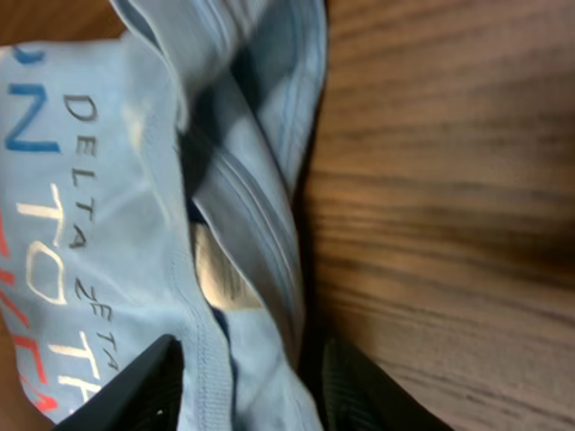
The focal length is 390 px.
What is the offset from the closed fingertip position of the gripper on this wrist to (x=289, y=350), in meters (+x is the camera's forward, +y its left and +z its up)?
(0.041, -0.009, -0.012)

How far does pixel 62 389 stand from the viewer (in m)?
0.223

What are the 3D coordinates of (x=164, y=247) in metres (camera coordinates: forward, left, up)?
(0.149, 0.048, -0.012)

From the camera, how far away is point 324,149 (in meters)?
0.136

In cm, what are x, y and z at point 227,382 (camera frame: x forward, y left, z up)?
(15.1, 2.4, -6.6)

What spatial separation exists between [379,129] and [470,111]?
0.026 m

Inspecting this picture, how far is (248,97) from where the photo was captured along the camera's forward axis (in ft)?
0.435

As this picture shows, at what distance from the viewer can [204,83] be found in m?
0.110

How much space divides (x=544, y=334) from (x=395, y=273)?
42mm

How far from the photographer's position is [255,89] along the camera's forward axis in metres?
0.132

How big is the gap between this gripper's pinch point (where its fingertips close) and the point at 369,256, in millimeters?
58

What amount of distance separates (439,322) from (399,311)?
12 millimetres

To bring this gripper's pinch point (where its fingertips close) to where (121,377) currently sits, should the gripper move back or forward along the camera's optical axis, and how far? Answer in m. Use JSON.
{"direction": "back", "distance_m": 0.027}

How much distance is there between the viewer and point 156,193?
0.468ft

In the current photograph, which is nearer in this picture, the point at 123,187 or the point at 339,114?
the point at 339,114

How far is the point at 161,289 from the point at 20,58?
128mm

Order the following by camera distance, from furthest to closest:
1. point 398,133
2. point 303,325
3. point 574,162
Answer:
point 303,325 → point 398,133 → point 574,162

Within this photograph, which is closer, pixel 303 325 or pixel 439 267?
pixel 439 267

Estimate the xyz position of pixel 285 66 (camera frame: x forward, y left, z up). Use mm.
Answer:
(129, 1, 49)

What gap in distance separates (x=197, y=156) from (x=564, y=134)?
10.1cm

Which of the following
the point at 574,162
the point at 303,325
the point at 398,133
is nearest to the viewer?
the point at 574,162

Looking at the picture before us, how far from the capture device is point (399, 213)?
127mm

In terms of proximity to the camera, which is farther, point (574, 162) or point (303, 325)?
point (303, 325)

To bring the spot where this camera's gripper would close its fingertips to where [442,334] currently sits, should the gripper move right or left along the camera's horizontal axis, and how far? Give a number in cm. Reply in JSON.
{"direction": "right", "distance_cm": 5.8}

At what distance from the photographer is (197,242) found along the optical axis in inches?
5.42

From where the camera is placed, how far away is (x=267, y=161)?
13.1 cm

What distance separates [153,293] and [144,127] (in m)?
0.069
